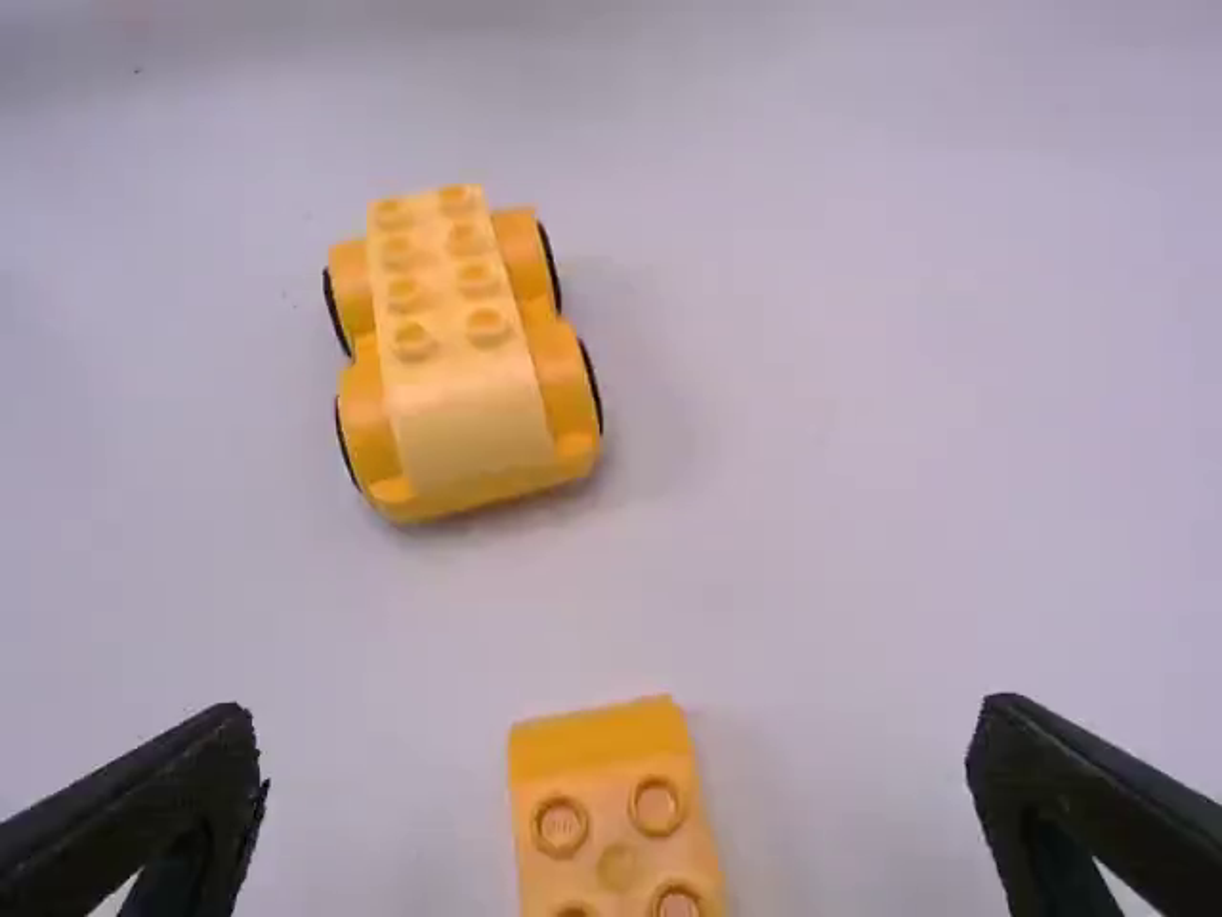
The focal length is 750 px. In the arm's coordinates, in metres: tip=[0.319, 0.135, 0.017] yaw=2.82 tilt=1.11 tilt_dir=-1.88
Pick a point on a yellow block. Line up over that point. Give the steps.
Yellow block: pixel (613, 839)
Going straight down, the gripper lands at: (624, 813)
Offset right in the picture ≈ -0.002 m
Offset up in the picture ≈ -0.005 m
Picture right, in the arm's axes = (cos(yaw), sin(yaw)) = (cos(2.82), sin(2.82)) = (-0.949, 0.316)
Picture up, in the arm's axes = (-sin(yaw), cos(yaw)) = (-0.316, -0.949)
Move = offset right × picture right + offset up × picture up = -0.002 × (-0.949, 0.316) + (-0.005) × (-0.316, -0.949) = (0.003, 0.004) m
Goal = tip + move = (0.319, 0.135) + (0.003, 0.004) = (0.322, 0.139) m
Distance to move = √(0.003² + 0.004²) = 0.005 m
Lined up already (within 0.02 m)? 0.005 < 0.02, so yes
